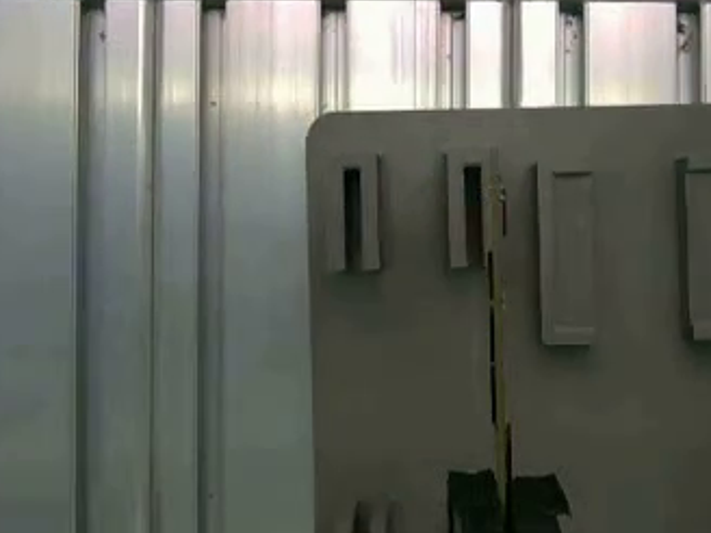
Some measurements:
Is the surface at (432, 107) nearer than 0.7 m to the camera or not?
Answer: yes
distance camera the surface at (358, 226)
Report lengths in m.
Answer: 0.262 m
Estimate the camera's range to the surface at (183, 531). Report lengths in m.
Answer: 0.297 m
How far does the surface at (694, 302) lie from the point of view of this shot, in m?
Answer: 0.261 m
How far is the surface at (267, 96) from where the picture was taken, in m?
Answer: 0.284 m
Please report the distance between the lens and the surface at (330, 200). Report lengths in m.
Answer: 0.255 m
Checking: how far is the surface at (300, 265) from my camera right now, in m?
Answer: 0.286 m
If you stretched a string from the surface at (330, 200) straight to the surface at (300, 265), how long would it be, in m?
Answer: 0.038 m
